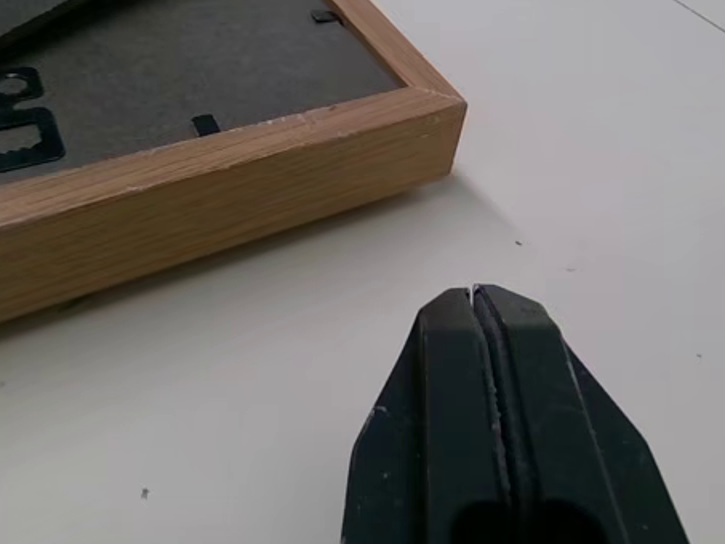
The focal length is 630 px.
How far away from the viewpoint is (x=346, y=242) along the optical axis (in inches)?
6.54

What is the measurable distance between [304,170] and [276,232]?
0.058 feet

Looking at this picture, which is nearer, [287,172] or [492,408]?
[492,408]

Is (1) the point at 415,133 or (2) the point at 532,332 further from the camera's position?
(1) the point at 415,133

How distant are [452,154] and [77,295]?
0.313 feet

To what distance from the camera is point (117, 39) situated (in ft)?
0.57

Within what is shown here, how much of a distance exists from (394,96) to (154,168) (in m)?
0.06

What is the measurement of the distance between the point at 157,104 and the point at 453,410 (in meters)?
0.12

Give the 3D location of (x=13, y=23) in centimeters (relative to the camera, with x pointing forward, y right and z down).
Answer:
(17.0, -9.2, -6.6)

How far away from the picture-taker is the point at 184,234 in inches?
5.56

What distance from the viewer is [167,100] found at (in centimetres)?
15.5

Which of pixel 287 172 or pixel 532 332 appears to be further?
pixel 287 172

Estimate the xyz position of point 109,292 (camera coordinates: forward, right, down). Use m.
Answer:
(0.147, -0.057, 0.004)

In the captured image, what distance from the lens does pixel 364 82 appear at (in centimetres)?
17.0

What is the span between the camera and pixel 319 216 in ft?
0.51

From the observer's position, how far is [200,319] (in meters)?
0.15

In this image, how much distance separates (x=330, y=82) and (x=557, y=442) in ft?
0.43

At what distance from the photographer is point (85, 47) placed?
175 millimetres

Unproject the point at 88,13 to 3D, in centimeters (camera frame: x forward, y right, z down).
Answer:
(18.4, -7.9, -7.5)

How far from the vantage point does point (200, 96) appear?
157mm
